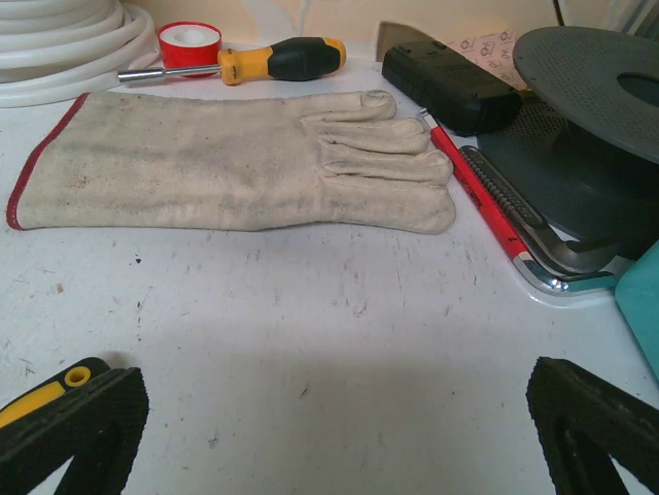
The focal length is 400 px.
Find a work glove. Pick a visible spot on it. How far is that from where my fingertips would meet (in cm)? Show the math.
Where the fingertips would meet: at (330, 383), depth ≈ 9.6 cm
Work glove: at (228, 155), depth ≈ 24.4 cm
Ahead = object depth - fingertip depth = 24.4 - 9.6 = 14.8 cm
Right of the fingertips ≈ -6.1 cm
Down from the fingertips ≈ -8.8 cm
Total distance = √(ahead² + right² + down²) = √(14.8² + (-6.1)² + (-8.8)²) = 18.3 cm
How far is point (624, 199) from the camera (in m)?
0.280
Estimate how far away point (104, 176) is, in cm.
21.9
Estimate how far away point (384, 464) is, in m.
0.155
